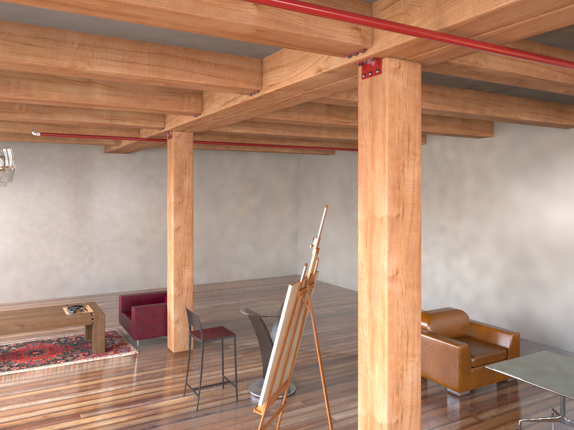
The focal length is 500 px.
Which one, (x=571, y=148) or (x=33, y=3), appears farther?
(x=571, y=148)

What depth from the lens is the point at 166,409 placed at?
16.8ft

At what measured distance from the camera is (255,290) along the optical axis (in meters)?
11.2

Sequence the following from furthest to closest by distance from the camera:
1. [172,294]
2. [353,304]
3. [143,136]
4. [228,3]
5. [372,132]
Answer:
[353,304], [143,136], [172,294], [372,132], [228,3]

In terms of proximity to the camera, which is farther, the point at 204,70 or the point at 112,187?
the point at 112,187

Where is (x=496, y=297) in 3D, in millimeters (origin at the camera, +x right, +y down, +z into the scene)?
(3370, 1696, 7972)

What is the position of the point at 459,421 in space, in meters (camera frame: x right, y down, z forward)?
(1.68, 2.24, 4.84)

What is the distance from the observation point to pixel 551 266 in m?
7.18

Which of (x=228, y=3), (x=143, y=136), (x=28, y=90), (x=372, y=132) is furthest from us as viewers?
(x=143, y=136)

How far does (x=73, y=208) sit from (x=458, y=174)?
7804mm

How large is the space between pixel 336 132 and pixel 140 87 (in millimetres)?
3861

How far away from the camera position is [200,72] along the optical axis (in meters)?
4.00

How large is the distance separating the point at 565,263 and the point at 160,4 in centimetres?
676

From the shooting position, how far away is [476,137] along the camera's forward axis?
8083mm

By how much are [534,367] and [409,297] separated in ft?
8.06

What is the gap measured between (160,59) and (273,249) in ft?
31.2

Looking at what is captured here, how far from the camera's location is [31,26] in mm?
3394

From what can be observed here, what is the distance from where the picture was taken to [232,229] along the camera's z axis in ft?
40.7

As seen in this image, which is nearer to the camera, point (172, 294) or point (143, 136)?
point (172, 294)

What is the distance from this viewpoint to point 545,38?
3.71 metres

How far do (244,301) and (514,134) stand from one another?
19.4 feet

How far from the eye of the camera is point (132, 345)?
7148 millimetres

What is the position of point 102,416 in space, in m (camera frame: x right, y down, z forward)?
(-1.83, 2.24, 4.94)
